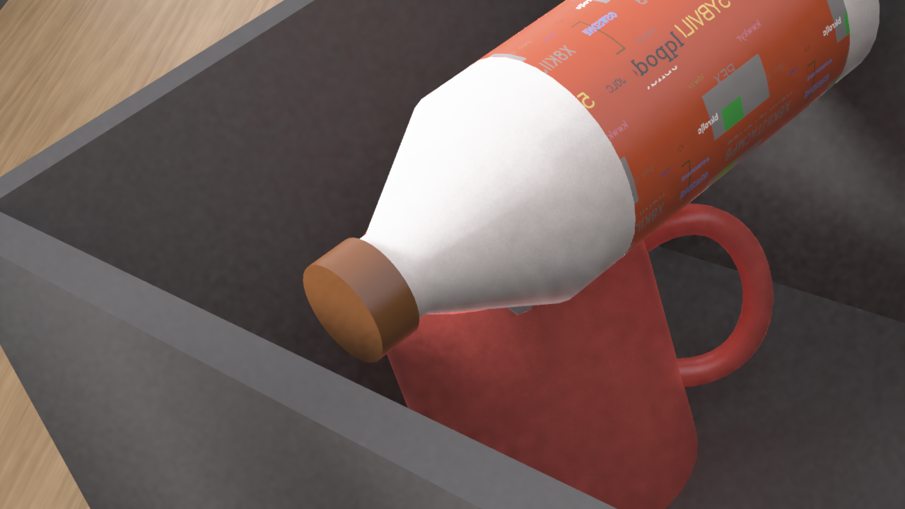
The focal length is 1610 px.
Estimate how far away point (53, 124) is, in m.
0.95
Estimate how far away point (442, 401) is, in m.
0.50
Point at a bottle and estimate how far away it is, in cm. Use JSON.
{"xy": [575, 152], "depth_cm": 41.2}
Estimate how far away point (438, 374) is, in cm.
49.3
